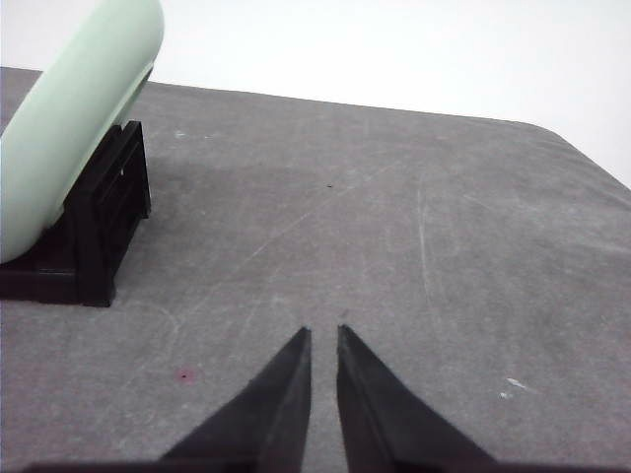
From point (301,179), how far is the green plate @ (78,118)?
Just about 27.6 cm.
Which is closer to the camera if you compare point (301,179) and the green plate @ (78,118)?
The green plate @ (78,118), I think.
Is point (243,372) further back in the scene than point (39,106)?
yes
Depth to point (79,458), please.
The depth is 20.2 cm.
